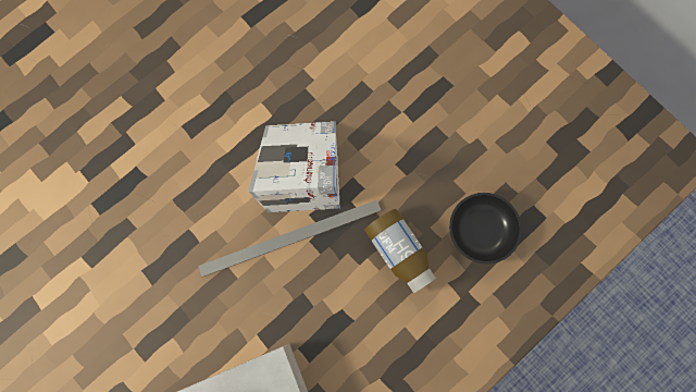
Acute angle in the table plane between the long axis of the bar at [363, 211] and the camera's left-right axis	20 deg
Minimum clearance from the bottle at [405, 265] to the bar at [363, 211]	10 mm
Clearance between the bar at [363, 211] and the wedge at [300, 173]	6 mm
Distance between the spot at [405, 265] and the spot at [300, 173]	153 mm
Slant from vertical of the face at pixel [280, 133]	41 deg
